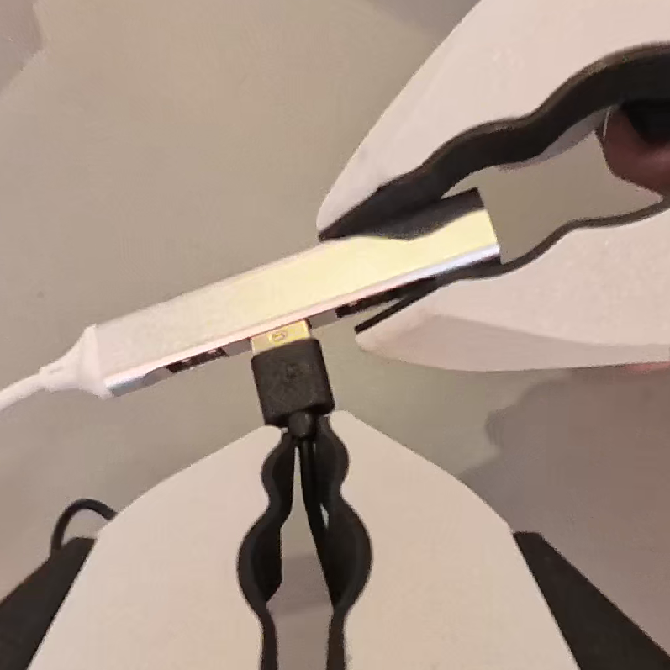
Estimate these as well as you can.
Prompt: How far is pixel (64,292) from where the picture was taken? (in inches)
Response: 10.8 in.

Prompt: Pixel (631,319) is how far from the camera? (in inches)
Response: 4.6 in.

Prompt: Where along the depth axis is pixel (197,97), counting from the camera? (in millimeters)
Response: 306 mm.

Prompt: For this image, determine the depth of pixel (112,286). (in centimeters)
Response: 27.3 cm.

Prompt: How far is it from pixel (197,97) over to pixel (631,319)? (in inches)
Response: 9.3 in.

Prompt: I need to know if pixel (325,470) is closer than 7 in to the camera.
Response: Yes.

